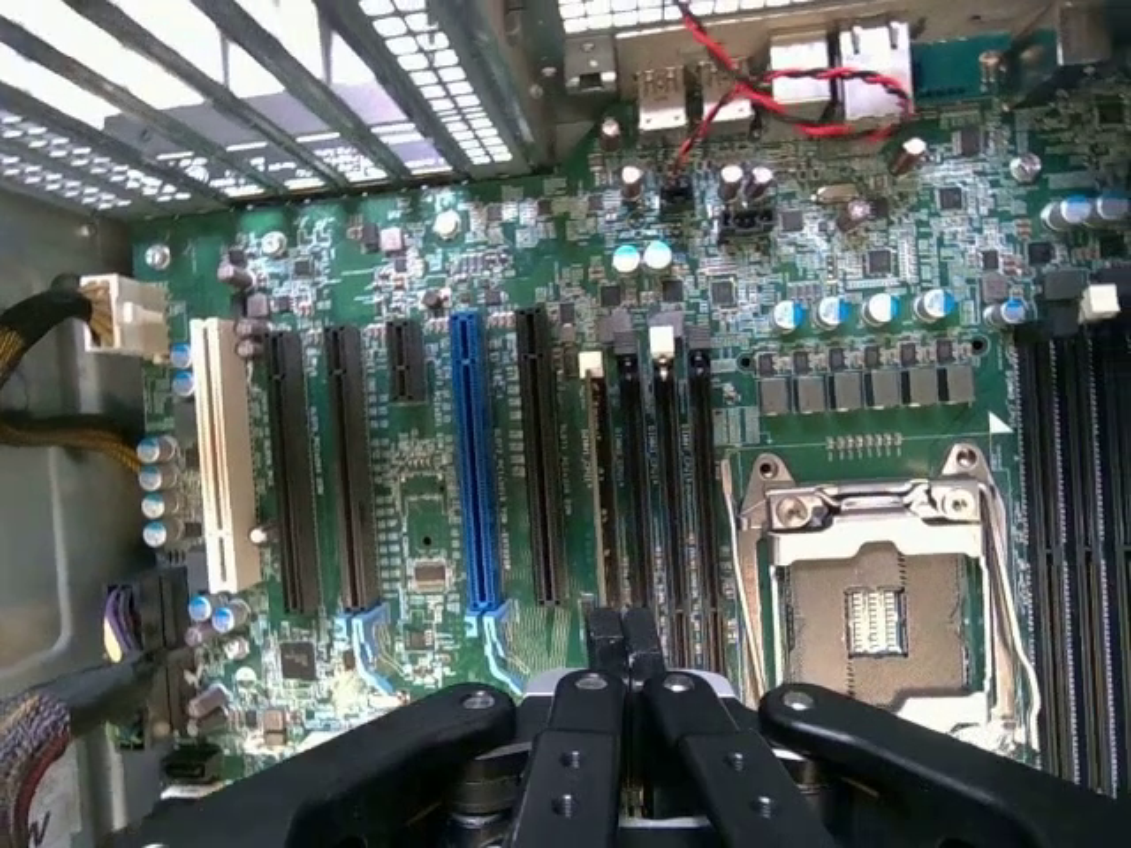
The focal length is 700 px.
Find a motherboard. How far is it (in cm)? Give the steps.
Position in the image: (469, 416)
Opposite edges: (147, 420), (1020, 401)
Apparent size = √((1020 − 147)² + (420 − 401)²) = 873 px
Actual size ≈ 27.3 cm
Distance = focal length × actual size / apparent size = 700 × 27.3 / 873 = 21.9 cm
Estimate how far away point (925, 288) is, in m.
0.200
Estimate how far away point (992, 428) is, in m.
0.198
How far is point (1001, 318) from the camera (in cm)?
19.2
